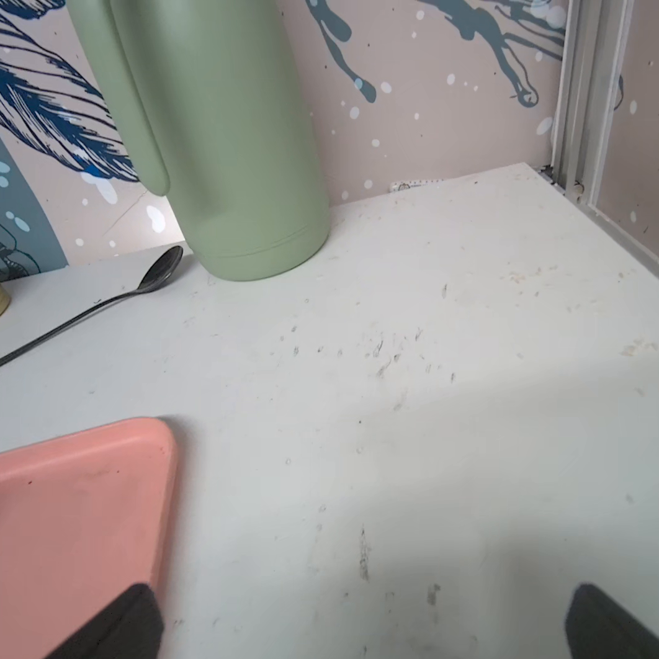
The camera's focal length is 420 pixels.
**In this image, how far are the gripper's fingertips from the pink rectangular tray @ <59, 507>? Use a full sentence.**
The pink rectangular tray @ <59, 507> is located 21.8 cm from the end effector's fingertips.

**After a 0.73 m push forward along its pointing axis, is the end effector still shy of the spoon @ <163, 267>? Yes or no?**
no

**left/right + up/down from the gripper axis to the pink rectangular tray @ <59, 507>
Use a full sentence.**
To line the gripper up with the pink rectangular tray @ <59, 507> in its own frame, it should move 16.9 cm to the left and 8.1 cm down.

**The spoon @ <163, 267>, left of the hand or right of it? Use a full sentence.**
For alignment with the spoon @ <163, 267>, the direction of travel is left.

